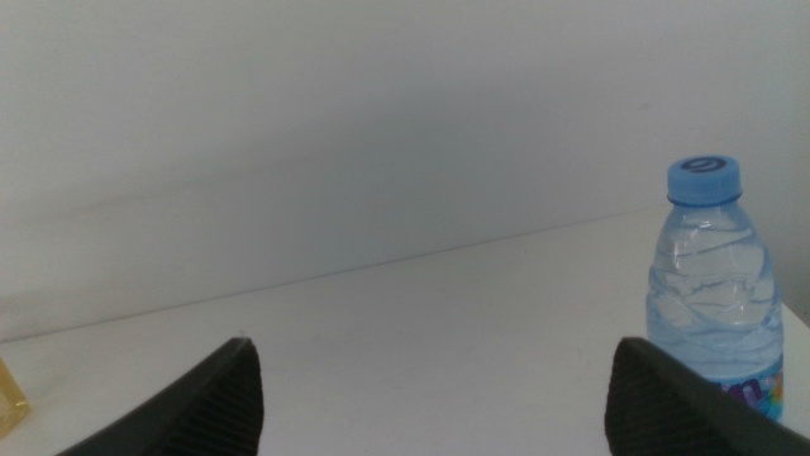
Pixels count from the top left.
Input: Tell me the gap between the fingertips and the bottle at (713,297). [inches]
Output: 8.4 inches.
